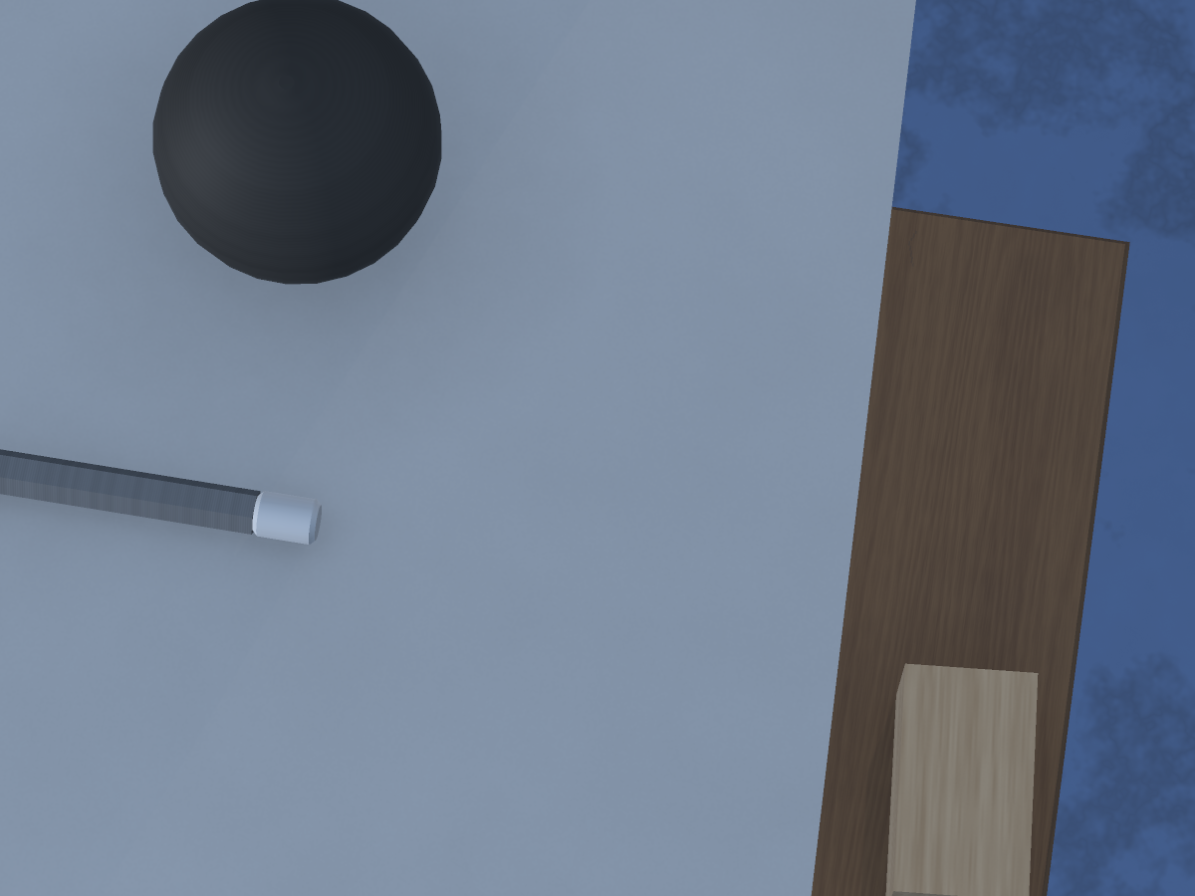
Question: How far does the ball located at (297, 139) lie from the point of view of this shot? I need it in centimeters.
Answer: 73.6 cm

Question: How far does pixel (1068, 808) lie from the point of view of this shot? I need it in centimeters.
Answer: 236.7 cm

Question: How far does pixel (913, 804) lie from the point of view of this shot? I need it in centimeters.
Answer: 143.5 cm

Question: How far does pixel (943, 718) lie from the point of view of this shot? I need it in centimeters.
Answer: 144.5 cm

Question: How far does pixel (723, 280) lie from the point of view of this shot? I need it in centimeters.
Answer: 78.5 cm

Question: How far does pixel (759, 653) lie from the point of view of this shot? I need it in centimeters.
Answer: 76.1 cm

